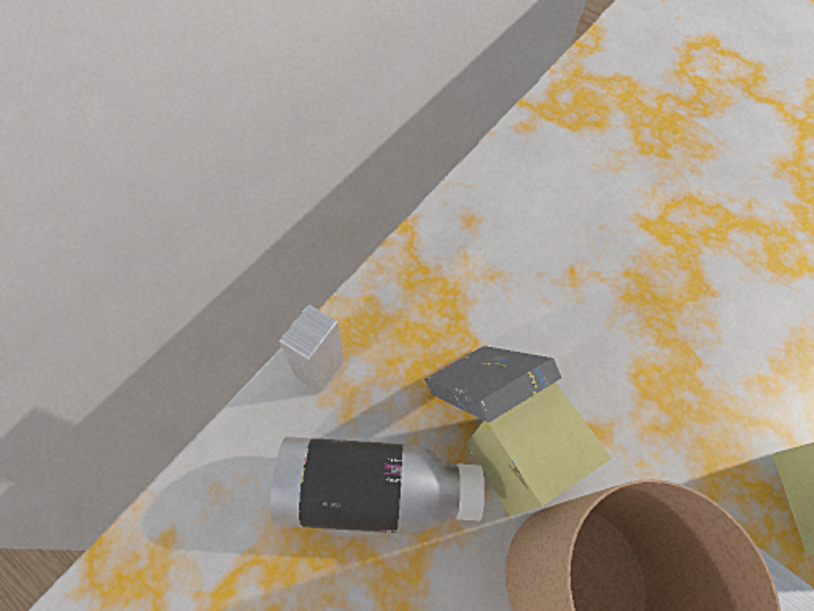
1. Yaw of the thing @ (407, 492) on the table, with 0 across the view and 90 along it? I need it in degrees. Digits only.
3
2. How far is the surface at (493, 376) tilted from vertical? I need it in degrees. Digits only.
30
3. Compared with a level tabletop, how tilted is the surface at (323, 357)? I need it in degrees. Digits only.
90
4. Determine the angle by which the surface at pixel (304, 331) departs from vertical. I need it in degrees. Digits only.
90
